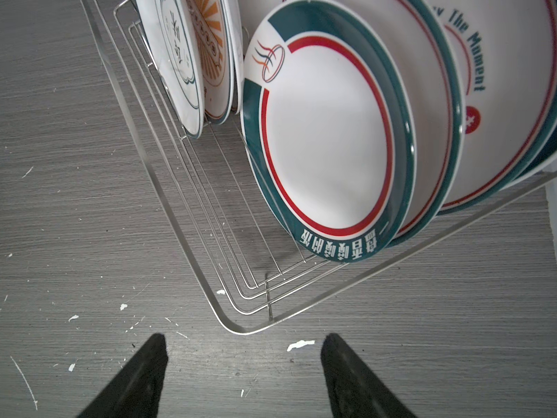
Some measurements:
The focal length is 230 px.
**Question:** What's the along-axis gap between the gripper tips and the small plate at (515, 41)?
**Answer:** About 9.4 centimetres along the axis.

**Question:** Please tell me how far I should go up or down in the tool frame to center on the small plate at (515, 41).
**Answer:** You'd move 10.8 centimetres up.

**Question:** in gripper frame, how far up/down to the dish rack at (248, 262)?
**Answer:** It's 10.0 centimetres down in the gripper's frame.

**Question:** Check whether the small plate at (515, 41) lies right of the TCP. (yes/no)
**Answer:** yes

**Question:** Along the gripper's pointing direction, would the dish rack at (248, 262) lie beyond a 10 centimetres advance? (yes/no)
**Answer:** yes

